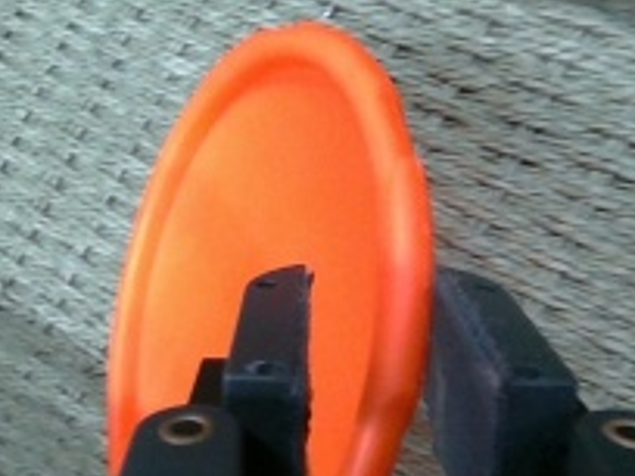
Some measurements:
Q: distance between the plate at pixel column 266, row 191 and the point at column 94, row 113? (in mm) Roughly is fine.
104mm
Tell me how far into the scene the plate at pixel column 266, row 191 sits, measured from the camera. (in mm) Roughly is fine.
184mm
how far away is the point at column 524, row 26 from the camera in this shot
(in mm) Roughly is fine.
207mm
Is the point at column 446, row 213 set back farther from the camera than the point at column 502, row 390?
Yep
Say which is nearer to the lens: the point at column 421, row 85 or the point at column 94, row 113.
The point at column 421, row 85
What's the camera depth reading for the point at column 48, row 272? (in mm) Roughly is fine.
245mm
